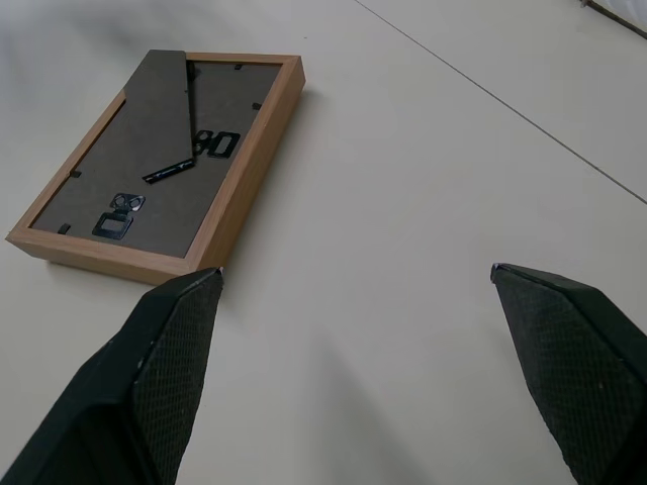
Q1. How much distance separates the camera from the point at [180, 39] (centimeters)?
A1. The camera is 32.1 cm from the point at [180, 39].

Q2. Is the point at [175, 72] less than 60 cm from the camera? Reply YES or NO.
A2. YES

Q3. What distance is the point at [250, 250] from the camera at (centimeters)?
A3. It's 20.1 cm away.

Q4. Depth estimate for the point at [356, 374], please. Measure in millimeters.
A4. 157 mm.

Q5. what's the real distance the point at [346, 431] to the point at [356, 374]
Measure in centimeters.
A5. Close to 2.1 cm.

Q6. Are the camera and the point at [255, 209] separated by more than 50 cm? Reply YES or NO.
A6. NO

